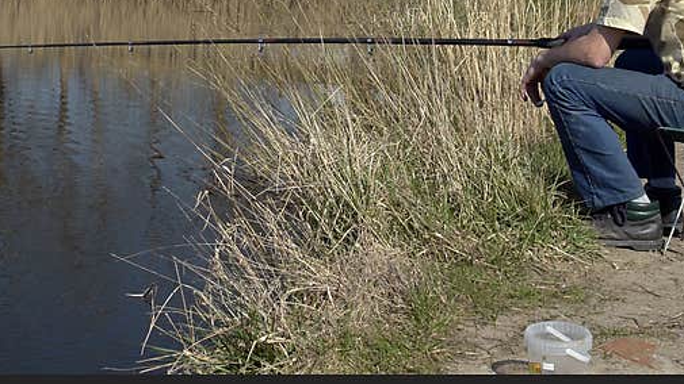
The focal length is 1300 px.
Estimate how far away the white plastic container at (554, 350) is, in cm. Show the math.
Endpoints: (524, 346), (593, 346)
Physical span ≈ 19.0 cm
Span in pixels = 593 − 524 = 69 px
Distance from the camera = focal length × physical span ÷ span in pixels = 1300 × 19.0 ÷ 69 = 358.0 cm
